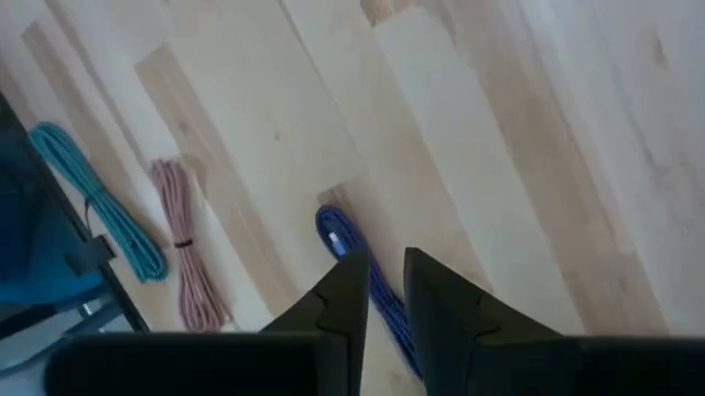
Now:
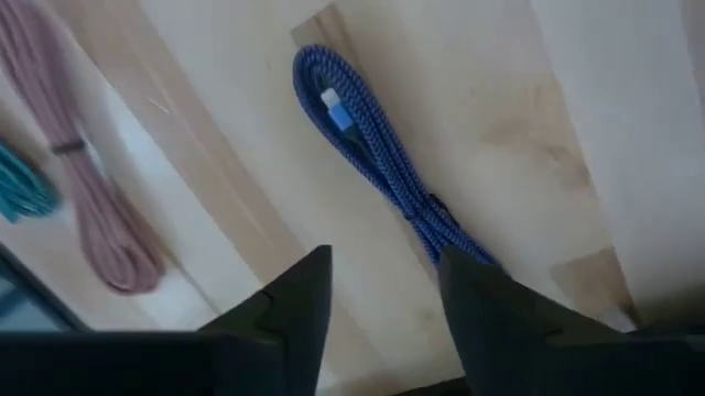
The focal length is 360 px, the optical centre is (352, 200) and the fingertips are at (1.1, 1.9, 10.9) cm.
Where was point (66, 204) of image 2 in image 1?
[173, 274]
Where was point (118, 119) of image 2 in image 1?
[214, 230]
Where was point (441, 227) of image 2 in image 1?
[401, 320]
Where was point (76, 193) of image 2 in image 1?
[182, 269]
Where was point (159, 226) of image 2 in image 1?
[226, 293]
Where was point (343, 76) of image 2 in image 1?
[344, 227]
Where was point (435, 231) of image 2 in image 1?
[397, 322]
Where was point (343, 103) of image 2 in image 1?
[341, 242]
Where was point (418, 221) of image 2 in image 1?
[384, 313]
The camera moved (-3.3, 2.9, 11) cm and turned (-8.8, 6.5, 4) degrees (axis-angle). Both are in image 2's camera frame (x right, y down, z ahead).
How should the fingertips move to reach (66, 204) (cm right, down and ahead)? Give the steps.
Match in image 1: (173, 274)
Lens distortion: small
Corrected for the turn = (173, 274) rotated by (8.8, -6.5, -4) degrees = (128, 235)
Disparity in x = 128 - 66 = 62 px
Pixels from centre = 128 - 352 = -224 px
Depth = (focal length * move right - pixels from centre * move ahead) / disparity = (360 * (-3.3) - (-224) * 11) / 62 = (-1188 - (-2464)) / 62 = 1276 / 62 = 20.6 cm
Right of the camera: about -16.6 cm
Down from the camera: about 0.2 cm
From the fingertips = (right, down, depth) - fingertips = (-16.6, 0.2, 20.6) - (1.1, 1.9, 10.9) = (-17.7, -1.7, 9.7) cm
Between the fingers? no
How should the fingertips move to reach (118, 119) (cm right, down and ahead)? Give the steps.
Match in image 1: (214, 230)
Lens distortion: small
Corrected for the turn = (214, 230) rotated by (8.8, -6.5, -4) degrees = (166, 186)
Disparity in y = 186 - 119 = 67 px
Pixels from centre = 186 - 200 = -14 px
Depth = (focal length * move down - pixels from centre * move ahead) / disparity = (360 * 2.9 - (-14) * 11) / 67 = (1044 - (-154)) / 67 = 1198 / 67 = 17.9 cm
Right of the camera = (x - centre x) * depth / focal length = (118 - 352) * 17.9 / 360 = -11.6 cm
Down from the camera = (y - centre y) * depth / focal length = (119 - 200) * 17.9 / 360 = -4.0 cm
From the fingertips = (right, down, depth) - fingertips = (-11.6, -4.0, 17.9) - (1.1, 1.9, 10.9) = (-12.7, -5.9, 7.0) cm
Between the fingers? no
